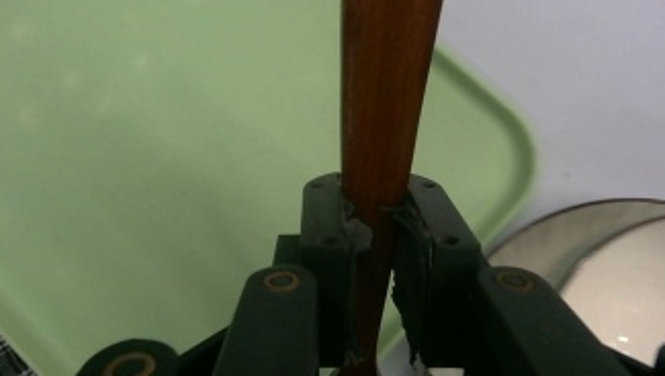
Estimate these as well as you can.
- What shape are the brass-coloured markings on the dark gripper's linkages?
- Small rings
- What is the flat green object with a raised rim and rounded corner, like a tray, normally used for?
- It is normally used for holding or carrying things such as food and dishes.
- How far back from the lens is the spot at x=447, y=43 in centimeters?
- ~23.4 cm
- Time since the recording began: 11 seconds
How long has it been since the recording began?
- It has been 11 seconds since the recording began.
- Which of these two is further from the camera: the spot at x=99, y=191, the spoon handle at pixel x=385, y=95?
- the spot at x=99, y=191
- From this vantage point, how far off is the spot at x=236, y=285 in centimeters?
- ~23.6 cm
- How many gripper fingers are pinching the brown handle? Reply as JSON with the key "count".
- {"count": 2}
